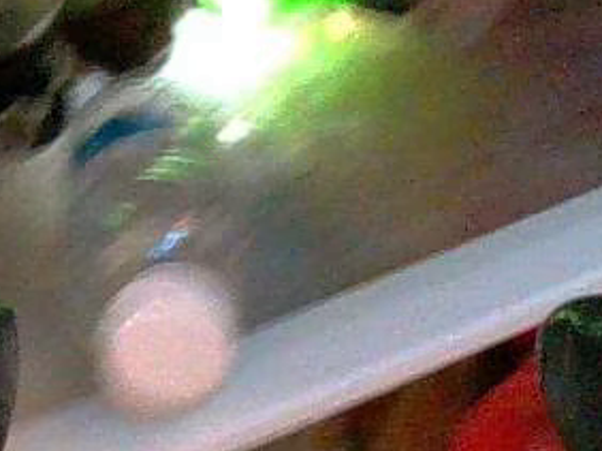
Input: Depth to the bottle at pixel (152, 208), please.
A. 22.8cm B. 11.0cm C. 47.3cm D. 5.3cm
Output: A. 22.8cm
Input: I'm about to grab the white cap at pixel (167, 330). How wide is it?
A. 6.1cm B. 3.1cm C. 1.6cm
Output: B. 3.1cm
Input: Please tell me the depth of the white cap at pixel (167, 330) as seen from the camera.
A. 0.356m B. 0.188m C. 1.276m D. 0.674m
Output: B. 0.188m
